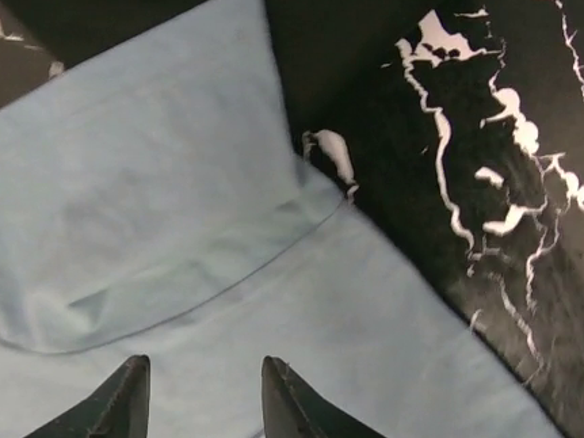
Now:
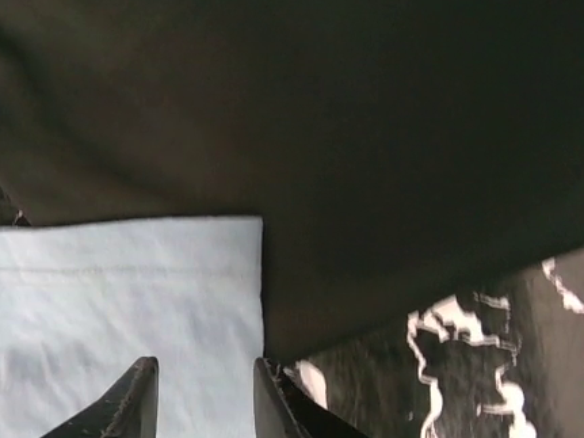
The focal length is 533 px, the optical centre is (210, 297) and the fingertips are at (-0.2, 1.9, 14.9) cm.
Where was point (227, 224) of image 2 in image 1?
out of view
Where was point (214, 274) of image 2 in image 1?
[229, 46]
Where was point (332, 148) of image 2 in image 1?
out of view
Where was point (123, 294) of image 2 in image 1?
[155, 102]
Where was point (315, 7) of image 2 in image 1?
out of view
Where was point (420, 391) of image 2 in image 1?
[428, 122]
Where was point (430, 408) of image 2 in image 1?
[439, 136]
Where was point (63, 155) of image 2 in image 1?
out of view
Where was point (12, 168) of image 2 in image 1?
[41, 20]
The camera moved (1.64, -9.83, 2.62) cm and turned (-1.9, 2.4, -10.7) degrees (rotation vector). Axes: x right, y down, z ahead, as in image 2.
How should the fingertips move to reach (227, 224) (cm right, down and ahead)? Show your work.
In image 1: out of view, so can't triangulate
Estimated depth ≈ 18.6 cm
Right of the camera = (x − centre x) × depth ÷ focal length = (227 − 210) × 18.6 ÷ 533 = 0.6 cm
Down from the camera = (y − centre y) × depth ÷ focal length = (224 − 297) × 18.6 ÷ 533 = -2.5 cm
Offset = (right, down, depth) − fingertips = (0.6, -2.5, 18.6) − (-0.2, 1.9, 14.9) = (0.8, -4.4, 3.7) cm
Between the fingers? no
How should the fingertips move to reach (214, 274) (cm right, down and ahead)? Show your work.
In image 1: (229, 46)
Lens distortion: small
Without the rotation = (229, 46) rotated by (1.9, -2.4, 10.7) degrees = (255, 31)
Shift in y = 31 − 274 = -243 px
Pixels from centre = 31 − 297 = -266 px
Depth = (focal length × move down − pixels from centre × move ahead) ÷ shift = (533 × (-9.83) − (-266) × 2.62) ÷ (-243) = (-5239.39 − (-696.92)) ÷ (-243) = -4542.47 ÷ (-243) = 18.7 cm
Right of the camera = (x − centre x) × depth ÷ focal length = (214 − 210) × 18.7 ÷ 533 = 0.1 cm
Down from the camera = (y − centre y) × depth ÷ focal length = (274 − 297) × 18.7 ÷ 533 = -0.8 cm
Offset = (right, down, depth) − fingertips = (0.1, -0.8, 18.7) − (-0.2, 1.9, 14.9) = (0.3, -2.7, 3.8) cm
Between the fingers? no
